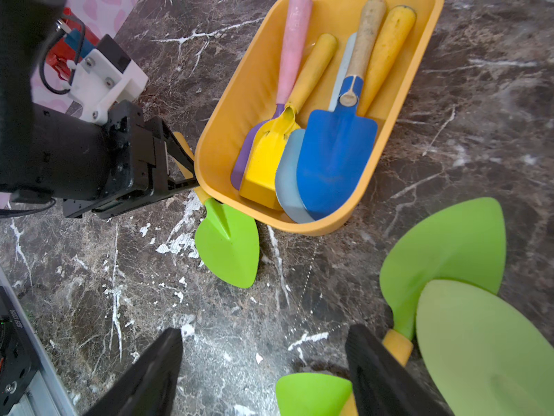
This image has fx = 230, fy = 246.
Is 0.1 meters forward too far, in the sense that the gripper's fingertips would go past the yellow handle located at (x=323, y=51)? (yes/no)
no
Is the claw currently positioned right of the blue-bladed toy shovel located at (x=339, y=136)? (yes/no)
no
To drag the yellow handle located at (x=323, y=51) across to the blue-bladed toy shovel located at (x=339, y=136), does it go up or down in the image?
down
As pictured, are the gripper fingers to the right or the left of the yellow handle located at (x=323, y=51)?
left
